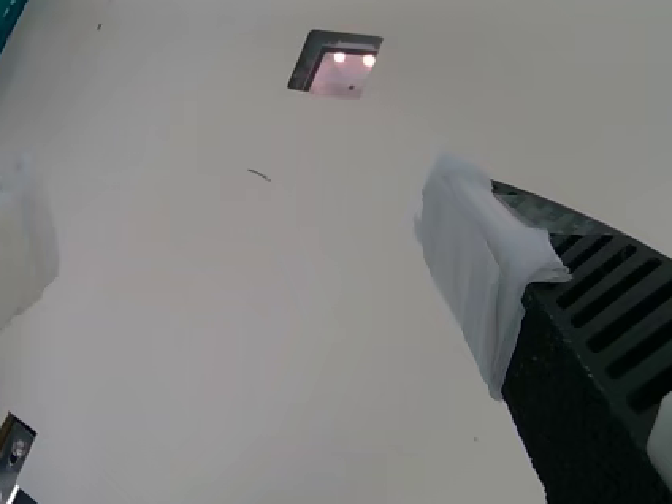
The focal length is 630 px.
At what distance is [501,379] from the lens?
0.089 meters

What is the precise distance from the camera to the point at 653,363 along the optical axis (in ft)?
0.224

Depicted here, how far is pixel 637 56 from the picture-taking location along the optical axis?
1.199 ft

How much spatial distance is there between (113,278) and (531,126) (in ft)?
1.043

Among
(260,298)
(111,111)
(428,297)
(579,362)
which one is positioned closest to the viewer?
(579,362)

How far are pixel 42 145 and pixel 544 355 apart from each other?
1.845 feet

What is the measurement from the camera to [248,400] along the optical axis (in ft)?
1.330

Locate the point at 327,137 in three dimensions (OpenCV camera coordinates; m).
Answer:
(-0.007, -0.080, 0.430)

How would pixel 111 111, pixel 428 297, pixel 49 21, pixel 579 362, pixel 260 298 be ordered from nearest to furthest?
pixel 579 362 → pixel 428 297 → pixel 260 298 → pixel 111 111 → pixel 49 21

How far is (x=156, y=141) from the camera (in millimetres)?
490

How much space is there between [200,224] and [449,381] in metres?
0.207

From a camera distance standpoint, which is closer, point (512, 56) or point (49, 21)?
point (512, 56)

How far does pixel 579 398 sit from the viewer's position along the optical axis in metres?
0.071

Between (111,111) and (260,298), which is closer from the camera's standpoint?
(260,298)

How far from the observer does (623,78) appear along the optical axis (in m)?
0.366

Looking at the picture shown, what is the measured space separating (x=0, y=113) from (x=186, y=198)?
0.879 feet

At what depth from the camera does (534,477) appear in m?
0.336

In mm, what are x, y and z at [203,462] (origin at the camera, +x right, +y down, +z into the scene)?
(-86, 135, 407)

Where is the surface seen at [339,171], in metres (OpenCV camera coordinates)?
(0.002, -0.054, 0.420)

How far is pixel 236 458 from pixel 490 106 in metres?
0.271

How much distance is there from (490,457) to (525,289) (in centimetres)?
29.1

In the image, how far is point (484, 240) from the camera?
0.086m
